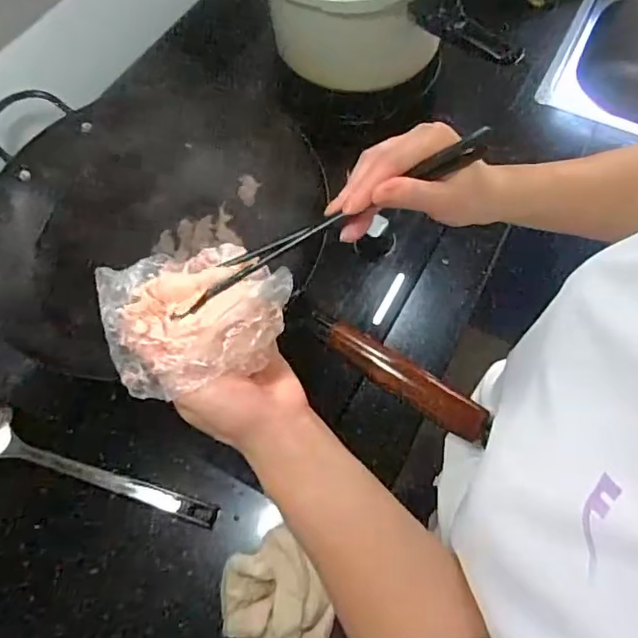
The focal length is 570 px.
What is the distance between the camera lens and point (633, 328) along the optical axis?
0.283 m

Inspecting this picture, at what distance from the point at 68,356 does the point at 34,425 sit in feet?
0.261

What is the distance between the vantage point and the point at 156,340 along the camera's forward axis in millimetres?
361

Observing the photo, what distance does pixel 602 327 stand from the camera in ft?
1.016

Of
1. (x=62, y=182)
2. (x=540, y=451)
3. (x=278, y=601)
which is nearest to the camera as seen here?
(x=540, y=451)

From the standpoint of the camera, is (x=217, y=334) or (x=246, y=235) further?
(x=246, y=235)

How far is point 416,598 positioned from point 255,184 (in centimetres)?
45.6

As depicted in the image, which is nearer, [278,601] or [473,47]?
[278,601]

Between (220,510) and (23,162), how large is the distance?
1.415 ft

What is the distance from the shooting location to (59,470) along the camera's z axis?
648 mm

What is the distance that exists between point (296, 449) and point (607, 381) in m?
0.182

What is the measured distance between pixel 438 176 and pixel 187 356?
19.1cm

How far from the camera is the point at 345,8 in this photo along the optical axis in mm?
631

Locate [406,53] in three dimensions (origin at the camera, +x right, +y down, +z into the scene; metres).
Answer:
(0.112, -0.338, 0.683)

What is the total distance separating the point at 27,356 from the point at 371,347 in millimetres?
414

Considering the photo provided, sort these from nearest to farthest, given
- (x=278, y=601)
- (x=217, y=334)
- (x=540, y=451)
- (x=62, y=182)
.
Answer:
1. (x=540, y=451)
2. (x=217, y=334)
3. (x=278, y=601)
4. (x=62, y=182)

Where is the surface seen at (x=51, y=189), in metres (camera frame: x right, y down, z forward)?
(-0.295, -0.146, 0.641)

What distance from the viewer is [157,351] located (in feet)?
1.176

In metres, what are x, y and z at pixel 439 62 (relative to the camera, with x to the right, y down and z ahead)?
(0.155, -0.330, 0.687)

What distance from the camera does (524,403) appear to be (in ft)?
1.130

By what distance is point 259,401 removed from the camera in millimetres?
362

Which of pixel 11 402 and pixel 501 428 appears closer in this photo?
pixel 501 428

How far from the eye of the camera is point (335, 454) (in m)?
0.372
